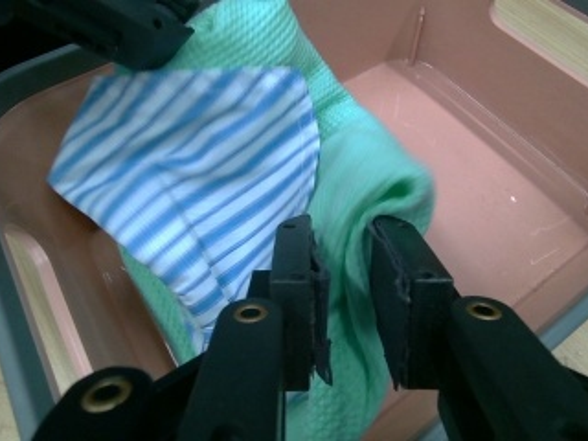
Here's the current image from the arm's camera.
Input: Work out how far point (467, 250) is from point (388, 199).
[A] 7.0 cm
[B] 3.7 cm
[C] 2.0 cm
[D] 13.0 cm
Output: [D]
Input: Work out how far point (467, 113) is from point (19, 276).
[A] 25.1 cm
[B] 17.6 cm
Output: [A]
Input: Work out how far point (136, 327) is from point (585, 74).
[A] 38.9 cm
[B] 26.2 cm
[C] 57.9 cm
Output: [B]
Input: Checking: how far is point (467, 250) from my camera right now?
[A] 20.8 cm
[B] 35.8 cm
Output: [A]
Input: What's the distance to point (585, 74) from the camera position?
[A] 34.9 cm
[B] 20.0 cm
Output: [B]
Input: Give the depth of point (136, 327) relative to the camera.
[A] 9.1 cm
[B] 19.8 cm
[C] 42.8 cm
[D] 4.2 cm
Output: [B]
